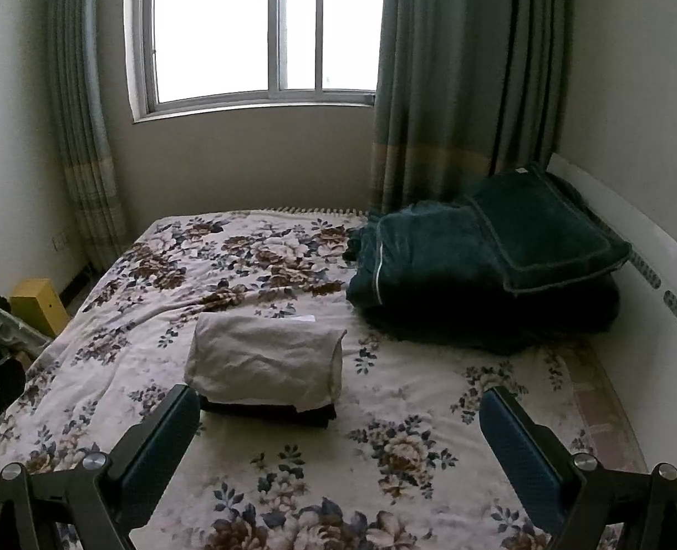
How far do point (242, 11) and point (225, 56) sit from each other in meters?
0.257

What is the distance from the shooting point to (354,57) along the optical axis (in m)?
1.394

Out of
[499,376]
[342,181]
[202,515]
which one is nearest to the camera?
[202,515]

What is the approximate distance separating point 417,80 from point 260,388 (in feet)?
4.144

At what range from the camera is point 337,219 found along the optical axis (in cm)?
142.4

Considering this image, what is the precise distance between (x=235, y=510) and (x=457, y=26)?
1.698 metres

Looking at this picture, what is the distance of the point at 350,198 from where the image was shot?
165.3 cm

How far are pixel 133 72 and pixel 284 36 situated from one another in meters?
0.824

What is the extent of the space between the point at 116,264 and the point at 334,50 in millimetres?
1354

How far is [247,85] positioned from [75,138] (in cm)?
101.3

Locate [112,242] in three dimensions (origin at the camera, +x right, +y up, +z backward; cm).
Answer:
(-140.4, 21.7, -181.4)

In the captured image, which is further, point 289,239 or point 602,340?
point 289,239

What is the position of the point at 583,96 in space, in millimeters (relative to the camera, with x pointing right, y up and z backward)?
(975, 731, -984)

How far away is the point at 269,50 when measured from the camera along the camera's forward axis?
1362 millimetres

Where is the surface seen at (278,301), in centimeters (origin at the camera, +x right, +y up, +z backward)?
(-18.4, -8.2, -105.3)

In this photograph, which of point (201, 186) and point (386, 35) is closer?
point (386, 35)

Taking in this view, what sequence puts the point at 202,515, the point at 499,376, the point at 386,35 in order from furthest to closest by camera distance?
the point at 386,35 → the point at 499,376 → the point at 202,515

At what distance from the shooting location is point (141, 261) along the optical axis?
123.0 cm

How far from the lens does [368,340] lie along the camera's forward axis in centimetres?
93.6

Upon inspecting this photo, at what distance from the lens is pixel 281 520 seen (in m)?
0.537

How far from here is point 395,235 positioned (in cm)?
100.7

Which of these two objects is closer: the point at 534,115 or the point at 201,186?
the point at 534,115

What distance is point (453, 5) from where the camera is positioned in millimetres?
1019
